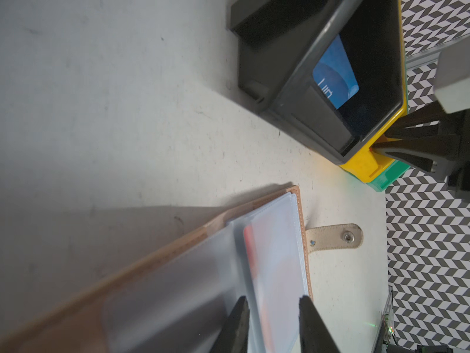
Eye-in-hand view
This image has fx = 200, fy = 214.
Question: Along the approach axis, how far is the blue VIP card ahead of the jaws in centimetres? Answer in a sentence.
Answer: In the gripper's forward direction, the gap from the tips to the blue VIP card measures 9.2 centimeters.

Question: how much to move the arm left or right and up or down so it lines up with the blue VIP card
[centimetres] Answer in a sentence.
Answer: Depth aside, aligning with the blue VIP card needs a move of 4.8 centimeters right and 9.1 centimeters up.

